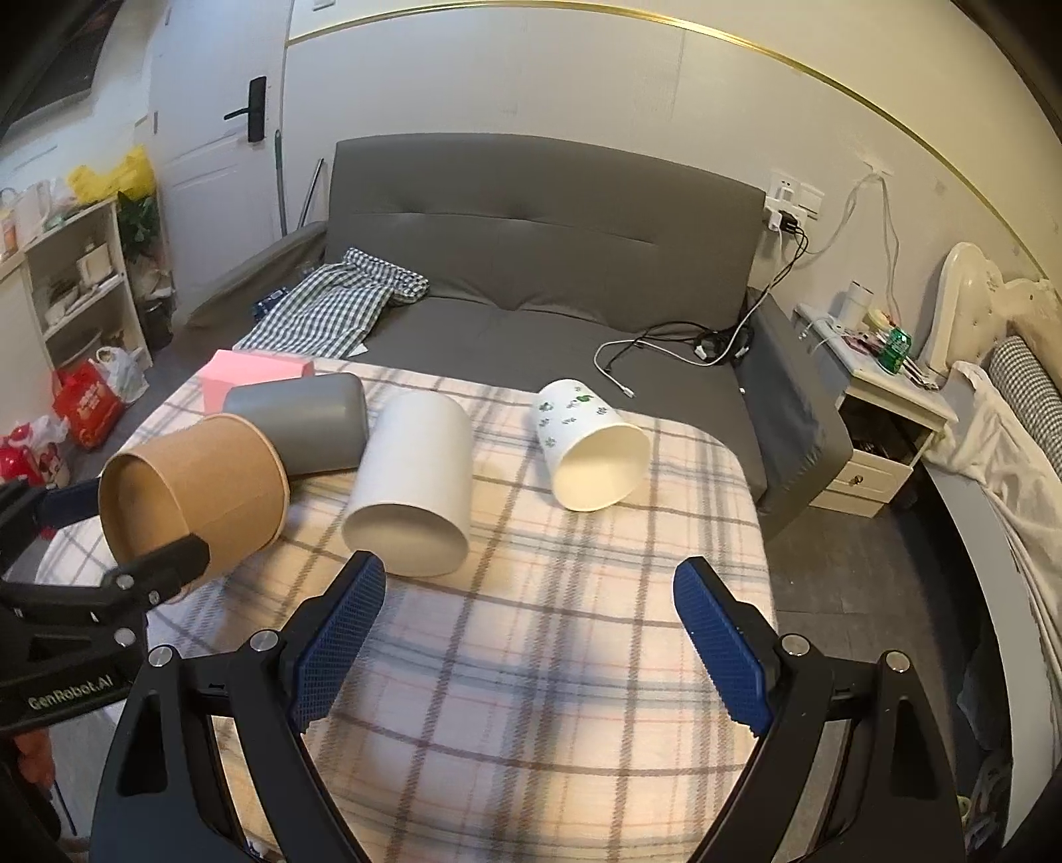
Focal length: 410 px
(1) How long is the white cup at (415, 485) from one end to the other (mm)?
Solution: 115 mm
(2) Width of the white cup at (415, 485) please. Give it in mm.
Solution: 65 mm
(3) Which is at less depth: the grey cup at (305, 419) or the table at (597, 664)?
Solution: the table
(4) What's the distance to the white cup at (415, 485) from the camera position (mm)?
Solution: 196 mm
